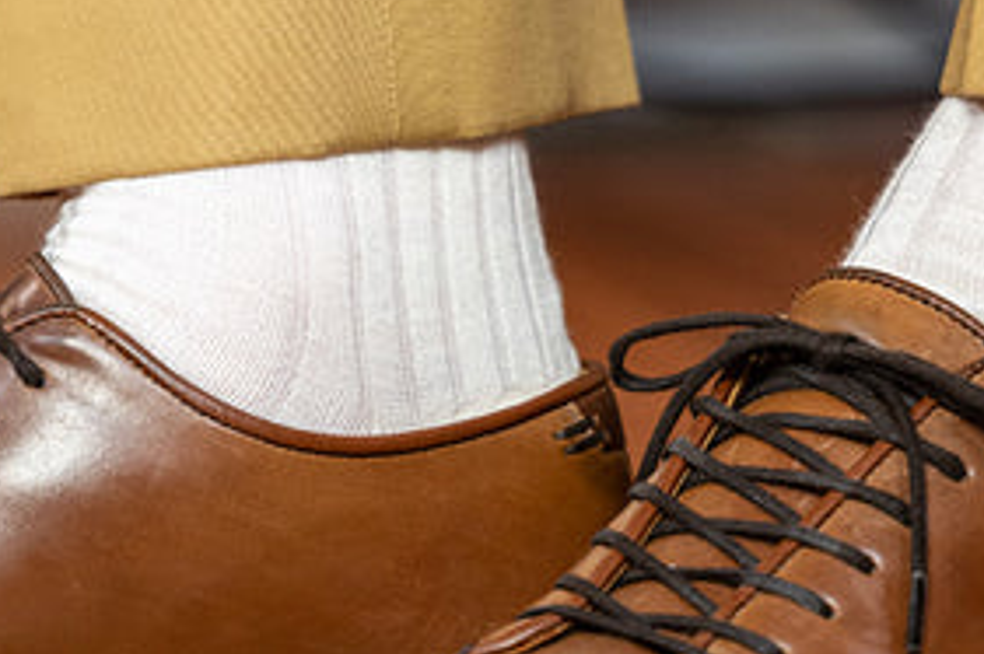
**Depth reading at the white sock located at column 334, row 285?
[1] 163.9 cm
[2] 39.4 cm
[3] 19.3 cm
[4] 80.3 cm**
4

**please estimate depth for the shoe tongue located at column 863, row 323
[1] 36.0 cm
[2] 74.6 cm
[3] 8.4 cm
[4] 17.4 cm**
2

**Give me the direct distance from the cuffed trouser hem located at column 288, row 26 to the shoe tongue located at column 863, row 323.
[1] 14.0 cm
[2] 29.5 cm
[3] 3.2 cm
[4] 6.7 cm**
1

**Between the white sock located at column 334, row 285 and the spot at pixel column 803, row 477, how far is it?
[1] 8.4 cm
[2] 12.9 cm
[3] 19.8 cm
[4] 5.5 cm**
2

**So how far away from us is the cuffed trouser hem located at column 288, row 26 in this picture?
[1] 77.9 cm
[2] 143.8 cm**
1

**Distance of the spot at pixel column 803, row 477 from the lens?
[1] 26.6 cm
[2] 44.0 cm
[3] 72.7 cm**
3

